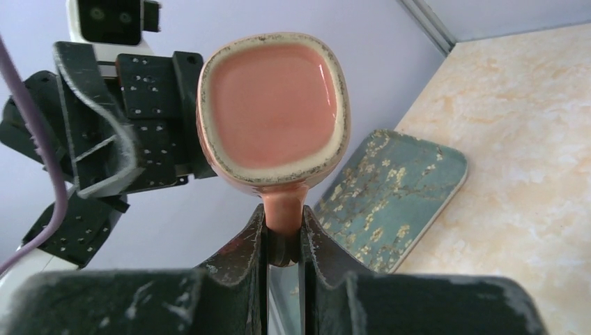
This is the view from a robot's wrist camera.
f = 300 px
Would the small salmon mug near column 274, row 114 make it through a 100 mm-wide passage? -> Yes.
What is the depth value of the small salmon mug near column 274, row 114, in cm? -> Around 9.7 cm.
